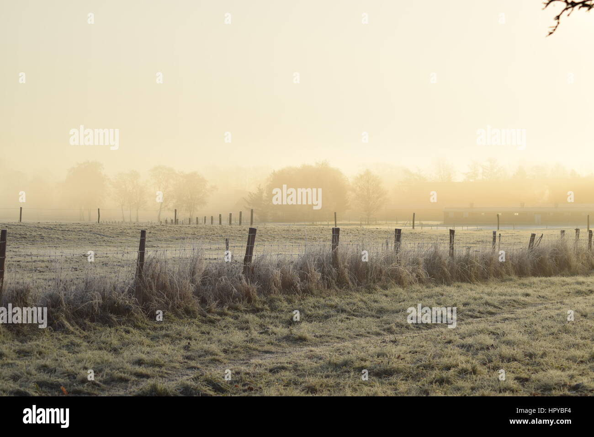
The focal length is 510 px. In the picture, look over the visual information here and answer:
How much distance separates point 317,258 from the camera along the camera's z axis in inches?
478

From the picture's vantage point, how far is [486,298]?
11656 millimetres

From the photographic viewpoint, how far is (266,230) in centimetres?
4881

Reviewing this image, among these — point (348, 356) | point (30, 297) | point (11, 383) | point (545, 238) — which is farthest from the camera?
point (545, 238)

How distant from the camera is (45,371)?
6211 millimetres

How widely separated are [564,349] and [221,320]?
17.9ft

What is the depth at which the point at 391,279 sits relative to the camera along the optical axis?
12797mm

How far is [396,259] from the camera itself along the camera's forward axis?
13281mm

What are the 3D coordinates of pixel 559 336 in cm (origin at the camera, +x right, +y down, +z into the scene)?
(411, 185, 798)

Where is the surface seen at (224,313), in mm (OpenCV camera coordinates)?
(-1347, 1761, 9398)

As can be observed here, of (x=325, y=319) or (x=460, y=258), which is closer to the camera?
(x=325, y=319)

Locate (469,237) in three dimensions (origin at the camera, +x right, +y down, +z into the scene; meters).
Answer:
(14.72, 1.62, 43.50)

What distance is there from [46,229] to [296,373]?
1477 inches

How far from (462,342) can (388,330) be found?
59.4 inches

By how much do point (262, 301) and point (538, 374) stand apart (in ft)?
18.4

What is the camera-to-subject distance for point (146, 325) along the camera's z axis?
845 cm

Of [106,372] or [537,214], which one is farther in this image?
[537,214]

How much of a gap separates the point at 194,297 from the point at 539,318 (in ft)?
21.3

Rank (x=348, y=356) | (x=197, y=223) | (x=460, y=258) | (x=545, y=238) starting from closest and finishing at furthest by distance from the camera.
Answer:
(x=348, y=356) < (x=460, y=258) < (x=545, y=238) < (x=197, y=223)

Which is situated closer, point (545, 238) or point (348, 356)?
point (348, 356)

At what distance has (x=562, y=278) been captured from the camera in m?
15.3

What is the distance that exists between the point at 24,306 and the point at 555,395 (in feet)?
25.1

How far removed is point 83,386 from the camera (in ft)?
18.7
